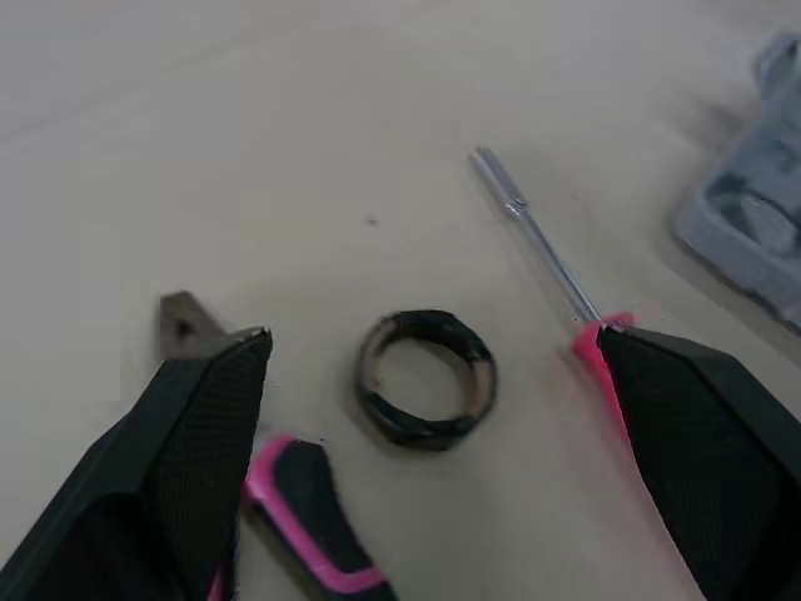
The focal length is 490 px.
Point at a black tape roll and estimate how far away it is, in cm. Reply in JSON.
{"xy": [434, 326], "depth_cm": 15.5}
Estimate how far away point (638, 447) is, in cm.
8.7
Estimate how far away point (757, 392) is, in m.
0.07
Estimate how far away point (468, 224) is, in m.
0.19
